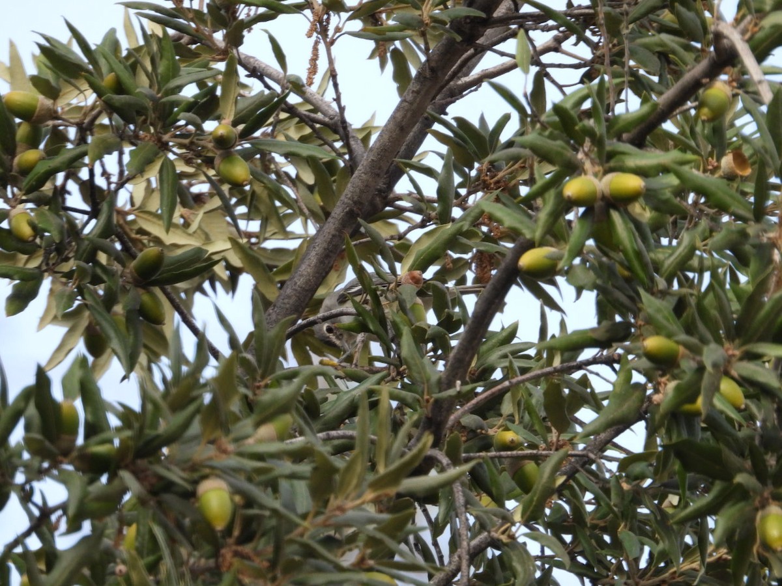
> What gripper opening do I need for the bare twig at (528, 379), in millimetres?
5 mm.
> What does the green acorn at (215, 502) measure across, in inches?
0.6 in.
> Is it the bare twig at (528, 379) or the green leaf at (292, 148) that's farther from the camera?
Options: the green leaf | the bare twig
the green leaf
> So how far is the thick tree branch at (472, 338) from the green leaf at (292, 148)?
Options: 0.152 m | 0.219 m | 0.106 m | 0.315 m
0.219 m
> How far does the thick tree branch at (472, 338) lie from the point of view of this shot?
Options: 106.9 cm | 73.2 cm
73.2 cm
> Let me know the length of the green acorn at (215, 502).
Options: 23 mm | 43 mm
23 mm
